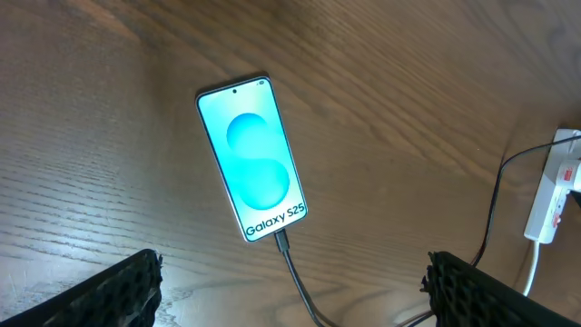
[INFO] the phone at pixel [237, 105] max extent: 6 inches
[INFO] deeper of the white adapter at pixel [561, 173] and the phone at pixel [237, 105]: The white adapter
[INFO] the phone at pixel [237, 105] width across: 3 inches
